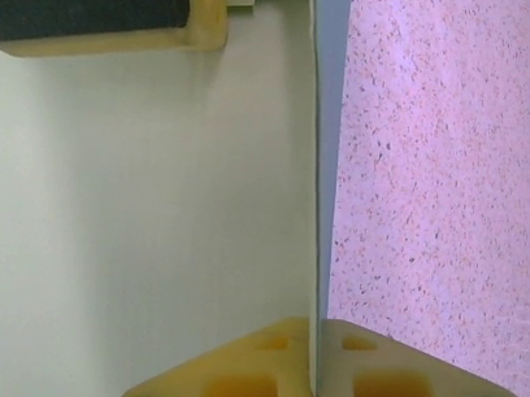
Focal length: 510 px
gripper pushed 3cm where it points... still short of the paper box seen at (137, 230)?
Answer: yep
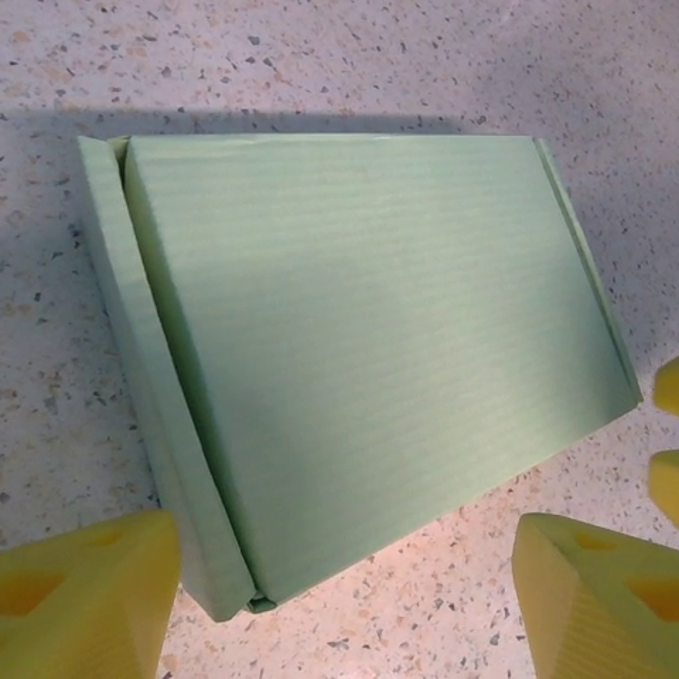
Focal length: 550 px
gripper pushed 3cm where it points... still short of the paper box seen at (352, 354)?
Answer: yep
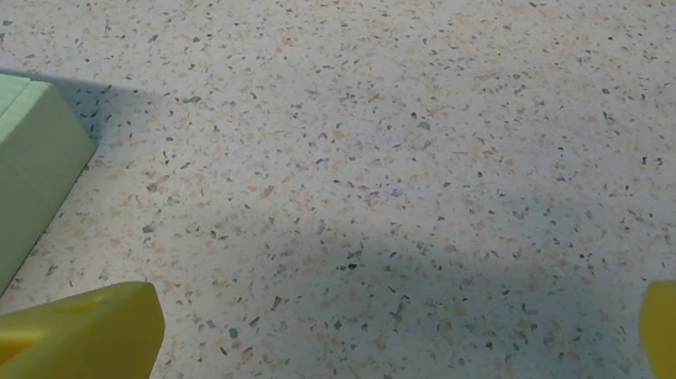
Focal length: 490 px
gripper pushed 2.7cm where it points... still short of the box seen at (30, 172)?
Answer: yep
